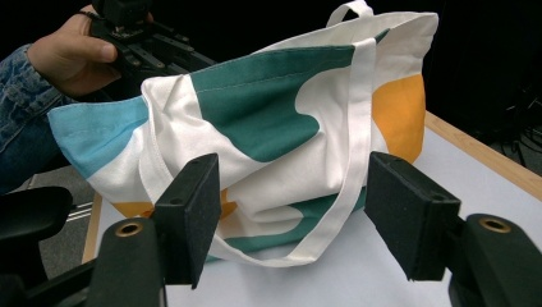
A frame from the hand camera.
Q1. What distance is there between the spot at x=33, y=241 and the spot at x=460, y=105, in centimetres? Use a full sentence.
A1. In the real scene, the spot at x=33, y=241 and the spot at x=460, y=105 are separated by 172.3 cm, point to point.

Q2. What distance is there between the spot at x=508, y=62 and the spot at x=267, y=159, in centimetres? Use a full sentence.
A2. In the real scene, the spot at x=508, y=62 and the spot at x=267, y=159 are separated by 152.7 cm, point to point.

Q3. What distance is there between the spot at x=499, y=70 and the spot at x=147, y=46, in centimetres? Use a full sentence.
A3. In the real scene, the spot at x=499, y=70 and the spot at x=147, y=46 are separated by 155.0 cm, point to point.

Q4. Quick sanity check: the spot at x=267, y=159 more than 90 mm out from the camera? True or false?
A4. True

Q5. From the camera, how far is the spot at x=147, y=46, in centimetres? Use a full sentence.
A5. Relative to the camera, the spot at x=147, y=46 sits at a depth of 31.9 cm.

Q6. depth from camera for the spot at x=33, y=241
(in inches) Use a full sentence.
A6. Measured from the camera, the spot at x=33, y=241 is 13.1 in away.

